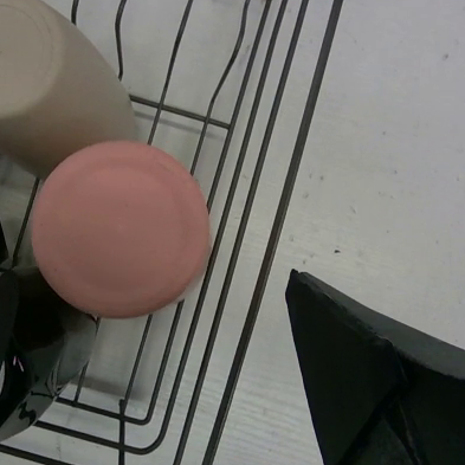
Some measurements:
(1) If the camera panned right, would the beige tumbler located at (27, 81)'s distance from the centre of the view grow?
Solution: yes
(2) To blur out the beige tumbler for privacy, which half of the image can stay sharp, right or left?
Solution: right
